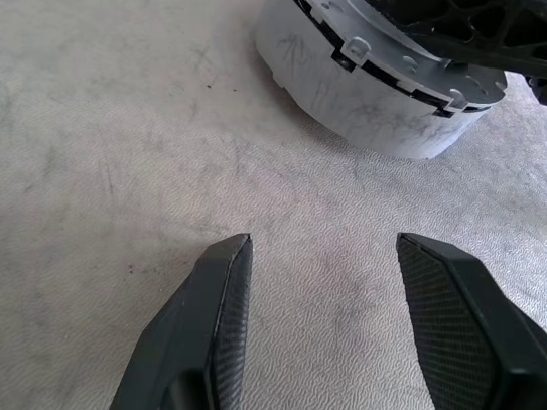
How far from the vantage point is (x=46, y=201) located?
9.3 centimetres

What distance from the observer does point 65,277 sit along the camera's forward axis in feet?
0.284

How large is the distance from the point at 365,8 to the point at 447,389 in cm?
10.5

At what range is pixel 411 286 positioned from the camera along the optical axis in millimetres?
103

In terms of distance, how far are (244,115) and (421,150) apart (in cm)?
6.3

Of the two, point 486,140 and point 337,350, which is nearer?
point 337,350

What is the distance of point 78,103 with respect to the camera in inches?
4.34

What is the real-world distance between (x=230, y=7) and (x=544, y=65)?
11.3cm

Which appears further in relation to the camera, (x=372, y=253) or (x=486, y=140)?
(x=486, y=140)

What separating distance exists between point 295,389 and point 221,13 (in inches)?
5.34

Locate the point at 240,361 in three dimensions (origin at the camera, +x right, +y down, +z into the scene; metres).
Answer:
(-0.008, 0.036, 0.091)

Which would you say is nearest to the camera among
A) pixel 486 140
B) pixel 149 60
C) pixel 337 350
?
pixel 337 350

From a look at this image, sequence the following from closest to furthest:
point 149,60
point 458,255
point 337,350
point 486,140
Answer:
point 458,255
point 337,350
point 149,60
point 486,140

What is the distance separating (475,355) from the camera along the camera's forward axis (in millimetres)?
63

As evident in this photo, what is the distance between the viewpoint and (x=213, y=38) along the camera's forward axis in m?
0.145

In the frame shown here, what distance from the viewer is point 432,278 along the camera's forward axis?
3.34 inches

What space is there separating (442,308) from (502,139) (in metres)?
0.148

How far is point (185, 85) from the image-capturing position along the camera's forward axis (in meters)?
0.129

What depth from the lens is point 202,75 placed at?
0.134 m

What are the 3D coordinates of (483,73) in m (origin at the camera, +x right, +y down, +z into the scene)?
(0.070, -0.044, 0.132)

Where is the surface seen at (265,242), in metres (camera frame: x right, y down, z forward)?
(-0.002, 0.010, 0.111)

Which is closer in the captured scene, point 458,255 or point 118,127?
point 458,255

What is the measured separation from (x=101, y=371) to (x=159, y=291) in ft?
0.066
